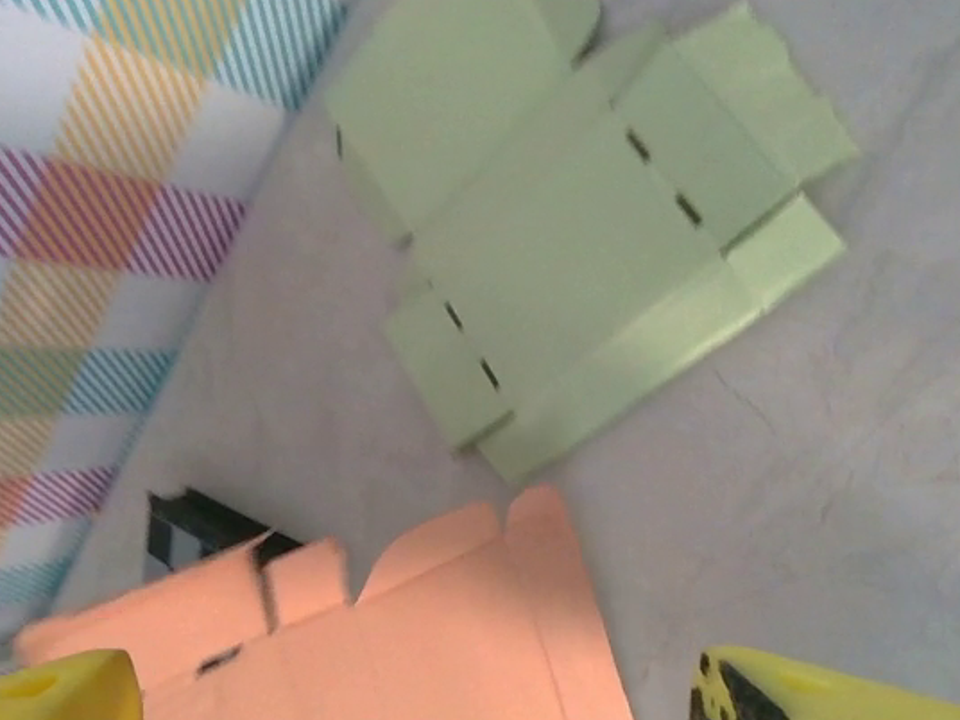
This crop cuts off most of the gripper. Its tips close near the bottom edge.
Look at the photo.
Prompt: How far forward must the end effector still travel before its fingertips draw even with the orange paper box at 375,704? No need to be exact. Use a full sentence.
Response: The fingertips would draw even with the orange paper box at 375,704 after a forward move of 0.18m.

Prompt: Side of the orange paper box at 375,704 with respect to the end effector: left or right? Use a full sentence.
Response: With respect to the fingers, the orange paper box at 375,704 is located on the left.

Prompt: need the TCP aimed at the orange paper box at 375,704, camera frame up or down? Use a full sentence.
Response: To line up on the orange paper box at 375,704, the camera view shows the gripper should go down.

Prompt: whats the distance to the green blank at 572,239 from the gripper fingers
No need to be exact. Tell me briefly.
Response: The green blank at 572,239 lies roughly 0.34m from the fingertips.

